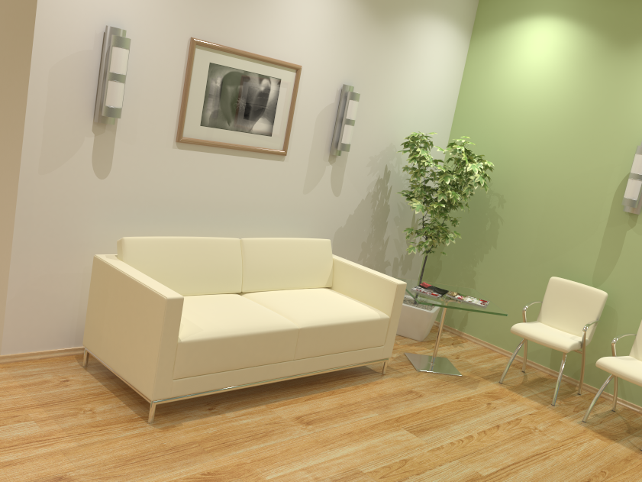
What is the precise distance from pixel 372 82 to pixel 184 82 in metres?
1.85

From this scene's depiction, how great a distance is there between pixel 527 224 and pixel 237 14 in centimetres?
316

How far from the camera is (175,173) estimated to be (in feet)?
15.4

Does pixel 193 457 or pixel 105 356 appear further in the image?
pixel 105 356

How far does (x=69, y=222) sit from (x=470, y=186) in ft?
11.3

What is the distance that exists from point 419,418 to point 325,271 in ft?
4.69

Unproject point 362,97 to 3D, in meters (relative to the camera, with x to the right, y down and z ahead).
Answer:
(0.36, -1.22, 5.76)

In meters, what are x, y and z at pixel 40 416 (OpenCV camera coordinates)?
(-1.50, 0.94, 3.63)

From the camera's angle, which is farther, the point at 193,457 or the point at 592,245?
the point at 592,245

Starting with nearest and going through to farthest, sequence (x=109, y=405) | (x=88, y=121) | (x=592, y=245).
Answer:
(x=109, y=405)
(x=88, y=121)
(x=592, y=245)

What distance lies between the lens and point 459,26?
6.41 metres

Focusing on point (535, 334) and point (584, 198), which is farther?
point (584, 198)

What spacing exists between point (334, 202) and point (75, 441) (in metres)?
3.07

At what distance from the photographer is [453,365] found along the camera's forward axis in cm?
569

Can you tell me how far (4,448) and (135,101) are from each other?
2.21 meters

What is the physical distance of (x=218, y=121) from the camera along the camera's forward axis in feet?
15.8

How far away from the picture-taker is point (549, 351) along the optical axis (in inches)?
235

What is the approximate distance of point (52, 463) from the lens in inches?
127

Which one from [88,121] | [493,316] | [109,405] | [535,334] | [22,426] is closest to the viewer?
[22,426]

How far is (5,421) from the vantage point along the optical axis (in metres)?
3.52

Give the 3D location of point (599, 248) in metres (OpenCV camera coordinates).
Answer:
(2.34, 0.06, 5.66)

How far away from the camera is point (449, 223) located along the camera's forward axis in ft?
22.1

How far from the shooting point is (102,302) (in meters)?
4.14
